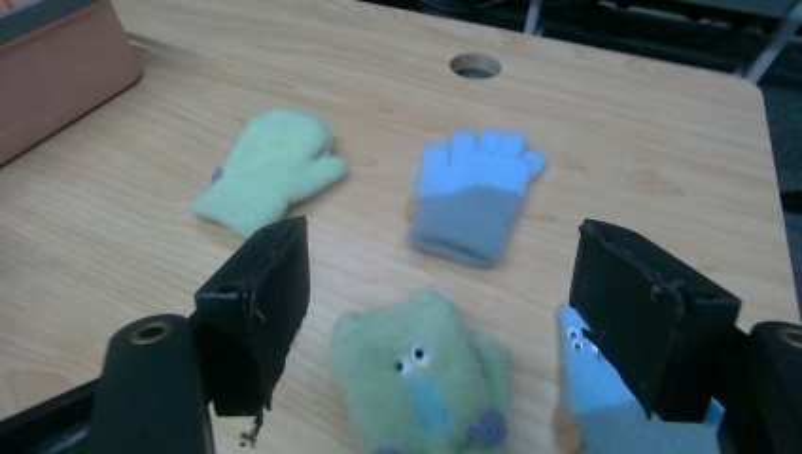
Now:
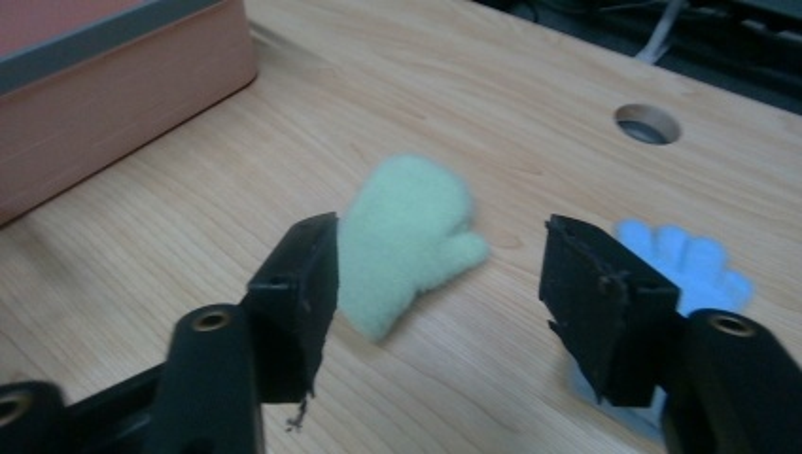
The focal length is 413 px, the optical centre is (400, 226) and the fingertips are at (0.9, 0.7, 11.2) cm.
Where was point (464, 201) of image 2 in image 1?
[322, 133]
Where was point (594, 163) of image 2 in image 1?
[434, 99]
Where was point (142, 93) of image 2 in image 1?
[28, 93]
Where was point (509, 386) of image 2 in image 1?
[369, 256]
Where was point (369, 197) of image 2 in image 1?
[245, 144]
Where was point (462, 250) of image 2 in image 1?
[324, 170]
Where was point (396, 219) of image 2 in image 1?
[268, 155]
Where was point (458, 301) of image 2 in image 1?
[327, 207]
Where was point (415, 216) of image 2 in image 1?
[283, 150]
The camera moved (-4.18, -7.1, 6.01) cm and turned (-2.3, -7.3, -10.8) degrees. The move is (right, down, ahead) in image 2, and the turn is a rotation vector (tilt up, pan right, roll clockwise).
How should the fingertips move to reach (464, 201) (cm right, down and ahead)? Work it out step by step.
Same point in image 1: (322, 133)
Lens distortion: small
With the camera's turn undone = (322, 133) rotated by (2.3, 7.3, 10.8) degrees = (395, 109)
Shift in y = 109 - 201 = -92 px
Pixels from centre = 109 - 226 = -117 px
Depth = (focal length · move down - pixels from centre · move ahead) / shift = (413 · (-7.1) - (-117) · 6.01) / (-92) = (-2932.3 - (-703.17)) / (-92) = -2229.13 / (-92) = 24.2 cm
Right of the camera = (x - centre x) · depth / focal length = (464 - 400) · 24.2 / 413 = 3.8 cm
Down from the camera = (y - centre y) · depth / focal length = (201 - 226) · 24.2 / 413 = -1.5 cm
Offset = (right, down, depth) - fingertips = (3.8, -1.5, 24.2) - (0.9, 0.7, 11.2) = (2.9, -2.2, 13.0) cm
Between the fingers? no
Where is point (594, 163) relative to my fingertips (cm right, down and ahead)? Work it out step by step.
Same point in image 1: (434, 99)
Lens distortion: small
With the camera's turn undone = (434, 99) rotated by (2.3, 7.3, 10.8) degrees = (514, 92)
Shift in x = 514 - 594 = -80 px
Pixels from centre = 514 - 400 = 114 px
Depth = (focal length · move right - pixels from centre · move ahead) / shift = (413 · (-4.18) - 114 · 6.01) / (-80) = (-1726.34 - 685.14) / (-80) = -2411.48 / (-80) = 30.1 cm
Right of the camera = (x - centre x) · depth / focal length = (594 - 400) · 30.1 / 413 = 14.1 cm
Down from the camera = (y - centre y) · depth / focal length = (163 - 226) · 30.1 / 413 = -4.6 cm
Offset = (right, down, depth) - fingertips = (14.1, -4.6, 30.1) - (0.9, 0.7, 11.2) = (13.2, -5.3, 18.9) cm
Between the fingers? no
